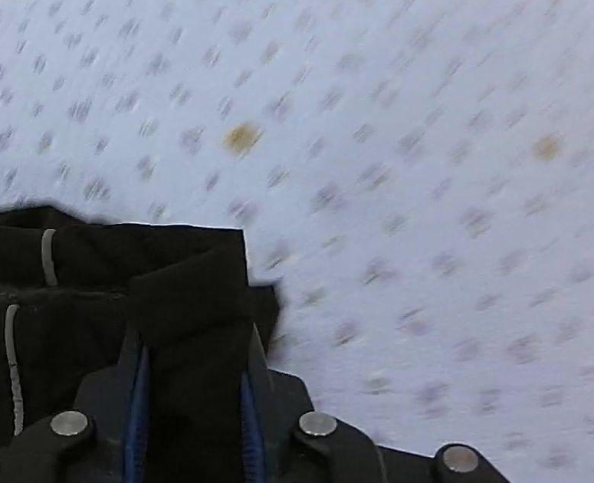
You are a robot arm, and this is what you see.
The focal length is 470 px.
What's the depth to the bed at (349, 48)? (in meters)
Around 0.317 m
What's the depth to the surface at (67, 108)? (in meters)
Around 0.287 m
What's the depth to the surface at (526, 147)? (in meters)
Around 0.287 m
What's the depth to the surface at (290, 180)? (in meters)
Around 0.268 m
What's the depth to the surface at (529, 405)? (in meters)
Around 0.219 m
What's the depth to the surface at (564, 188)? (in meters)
Around 0.275 m
